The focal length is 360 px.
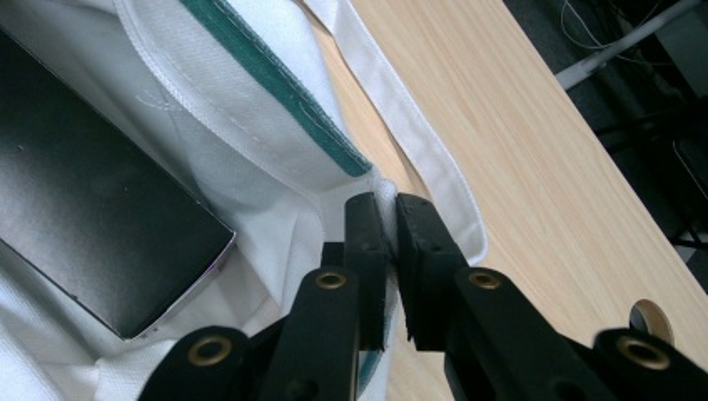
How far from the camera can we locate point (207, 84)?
0.096 meters

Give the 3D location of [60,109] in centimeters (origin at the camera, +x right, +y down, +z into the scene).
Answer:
(-9.9, -3.1, 12.2)

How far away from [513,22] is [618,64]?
5.112 ft

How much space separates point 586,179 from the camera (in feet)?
0.982

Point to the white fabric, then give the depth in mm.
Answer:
(252, 141), 105 mm

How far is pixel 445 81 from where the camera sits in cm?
27.0

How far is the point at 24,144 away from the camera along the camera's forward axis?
11.7 centimetres

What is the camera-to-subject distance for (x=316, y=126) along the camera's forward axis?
10.0cm

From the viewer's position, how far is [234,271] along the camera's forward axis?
17.7 centimetres

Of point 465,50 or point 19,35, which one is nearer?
point 19,35

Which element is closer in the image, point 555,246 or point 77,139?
point 77,139

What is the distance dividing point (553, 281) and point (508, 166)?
8.9cm

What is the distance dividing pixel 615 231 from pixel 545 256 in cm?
8.5

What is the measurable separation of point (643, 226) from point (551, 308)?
137mm

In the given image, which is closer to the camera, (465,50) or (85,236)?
(85,236)

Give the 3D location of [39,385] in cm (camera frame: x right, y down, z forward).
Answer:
(-8.9, 5.2, 10.2)

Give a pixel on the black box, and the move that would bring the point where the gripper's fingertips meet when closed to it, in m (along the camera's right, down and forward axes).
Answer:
(85, 219), offset (-0.096, 0.000, 0.005)

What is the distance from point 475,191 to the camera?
0.252 m

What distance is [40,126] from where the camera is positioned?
119mm
